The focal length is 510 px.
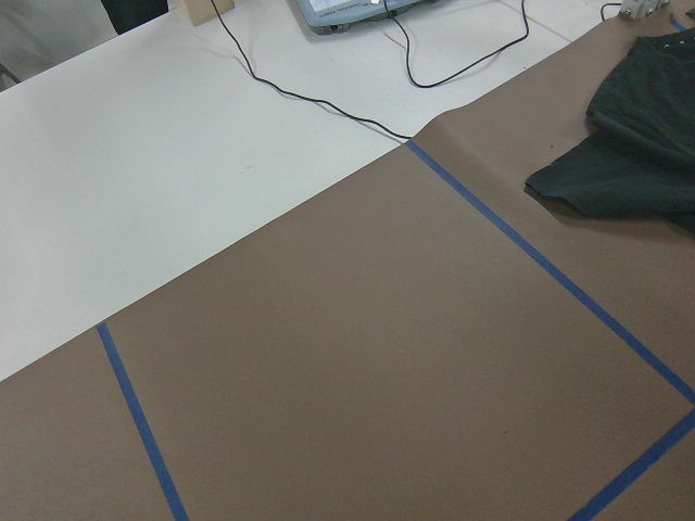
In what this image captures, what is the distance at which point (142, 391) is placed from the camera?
1.586 ft

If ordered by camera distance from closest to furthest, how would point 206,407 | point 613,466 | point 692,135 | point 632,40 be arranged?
point 613,466
point 206,407
point 692,135
point 632,40

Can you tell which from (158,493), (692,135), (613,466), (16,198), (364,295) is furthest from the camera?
(16,198)

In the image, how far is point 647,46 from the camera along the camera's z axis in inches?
25.09

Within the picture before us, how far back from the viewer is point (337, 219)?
22.30 inches

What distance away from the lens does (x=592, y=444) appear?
16.19 inches

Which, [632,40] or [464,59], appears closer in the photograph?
[632,40]

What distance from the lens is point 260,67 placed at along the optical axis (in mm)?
903

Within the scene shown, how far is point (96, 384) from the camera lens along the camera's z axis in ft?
1.618

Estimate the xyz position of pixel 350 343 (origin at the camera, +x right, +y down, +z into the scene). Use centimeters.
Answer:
(0.2, 7.7, 48.5)

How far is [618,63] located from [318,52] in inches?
19.34

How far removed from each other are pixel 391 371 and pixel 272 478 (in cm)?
13.8

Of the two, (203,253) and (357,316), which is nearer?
(357,316)

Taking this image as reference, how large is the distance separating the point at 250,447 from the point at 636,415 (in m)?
0.329

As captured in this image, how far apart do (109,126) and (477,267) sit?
2.268 ft

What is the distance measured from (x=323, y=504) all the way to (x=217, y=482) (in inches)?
3.67

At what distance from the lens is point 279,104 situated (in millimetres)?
843

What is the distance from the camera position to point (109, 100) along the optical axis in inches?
35.69

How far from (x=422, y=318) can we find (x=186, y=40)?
0.788 metres

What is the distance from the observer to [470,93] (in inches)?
31.61

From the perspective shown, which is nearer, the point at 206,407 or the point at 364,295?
the point at 206,407

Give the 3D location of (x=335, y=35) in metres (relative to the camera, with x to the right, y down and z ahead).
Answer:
(-0.024, -0.419, 0.925)

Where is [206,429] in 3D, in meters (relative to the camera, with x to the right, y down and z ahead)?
(-0.128, 0.150, 0.457)
